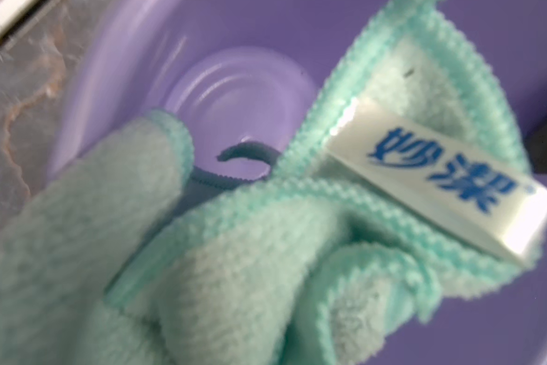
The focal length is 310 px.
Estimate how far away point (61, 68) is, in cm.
16.7
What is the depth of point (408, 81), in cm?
6.4
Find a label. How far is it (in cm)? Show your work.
Position in the image: (456, 177)
Edges: (421, 215), (460, 142)
Size in the image = √((460 - 421)² + (215 - 142)²) = 83 px
Actual size ≈ 1.5 cm
Distance from the camera = focal length · actual size / size in the image = 310 · 1.5 / 83 = 5.6 cm
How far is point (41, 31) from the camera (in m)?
0.163
